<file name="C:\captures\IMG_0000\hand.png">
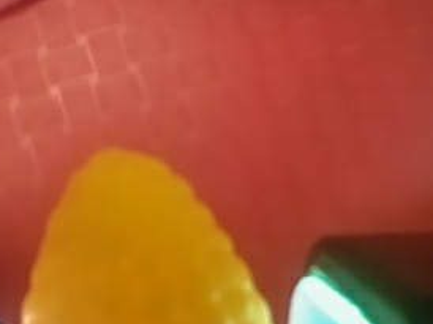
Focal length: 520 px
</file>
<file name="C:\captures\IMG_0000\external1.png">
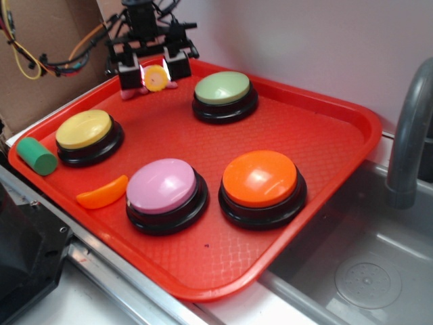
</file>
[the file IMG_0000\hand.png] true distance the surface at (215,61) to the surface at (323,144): 2.9 cm
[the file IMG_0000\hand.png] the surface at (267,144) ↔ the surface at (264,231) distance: 1.8 cm
